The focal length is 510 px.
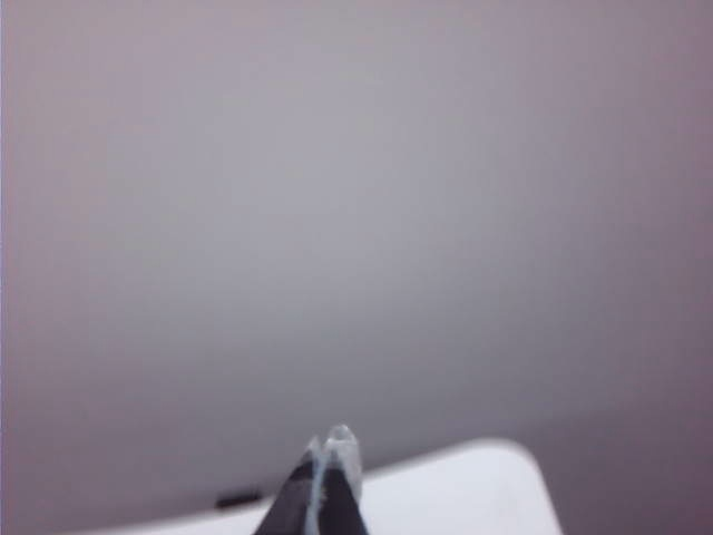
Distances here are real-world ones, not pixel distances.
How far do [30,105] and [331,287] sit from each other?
52.3 cm

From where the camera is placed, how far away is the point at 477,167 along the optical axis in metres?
0.727

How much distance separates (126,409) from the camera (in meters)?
0.915

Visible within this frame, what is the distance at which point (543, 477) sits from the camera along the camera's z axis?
889mm

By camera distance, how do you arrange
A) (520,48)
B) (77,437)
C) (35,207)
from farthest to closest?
(77,437) > (35,207) > (520,48)

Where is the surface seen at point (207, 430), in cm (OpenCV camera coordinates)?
(-28.0, 29.7, 91.7)

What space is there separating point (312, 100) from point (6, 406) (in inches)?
31.31

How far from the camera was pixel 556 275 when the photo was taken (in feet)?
2.526

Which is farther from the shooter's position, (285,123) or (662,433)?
(662,433)

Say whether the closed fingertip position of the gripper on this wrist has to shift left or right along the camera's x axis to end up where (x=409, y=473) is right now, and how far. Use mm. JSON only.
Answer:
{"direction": "right", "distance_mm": 55}

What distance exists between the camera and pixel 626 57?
2.190 ft

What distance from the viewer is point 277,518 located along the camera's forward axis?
0.262ft

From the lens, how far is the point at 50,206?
31.36 inches

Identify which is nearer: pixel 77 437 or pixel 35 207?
pixel 35 207

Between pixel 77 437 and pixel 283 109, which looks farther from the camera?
pixel 77 437

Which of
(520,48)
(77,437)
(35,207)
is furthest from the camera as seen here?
(77,437)

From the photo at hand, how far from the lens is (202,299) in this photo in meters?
0.825

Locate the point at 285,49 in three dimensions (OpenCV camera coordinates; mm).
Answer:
(-106, -297, 697)

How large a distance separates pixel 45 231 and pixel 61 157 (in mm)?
125

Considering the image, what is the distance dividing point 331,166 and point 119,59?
0.335 meters

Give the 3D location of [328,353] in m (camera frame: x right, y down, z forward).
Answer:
(-0.058, 0.146, 0.843)

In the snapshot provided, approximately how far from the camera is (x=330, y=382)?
0.861 m

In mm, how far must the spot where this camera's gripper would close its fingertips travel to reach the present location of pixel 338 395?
796

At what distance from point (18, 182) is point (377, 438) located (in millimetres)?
716

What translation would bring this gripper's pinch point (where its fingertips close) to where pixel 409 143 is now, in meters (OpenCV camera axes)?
(0.075, -0.212, 0.626)

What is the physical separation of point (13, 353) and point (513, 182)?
34.93 inches

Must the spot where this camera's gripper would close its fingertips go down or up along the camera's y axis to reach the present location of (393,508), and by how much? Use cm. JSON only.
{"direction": "down", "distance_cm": 18.7}
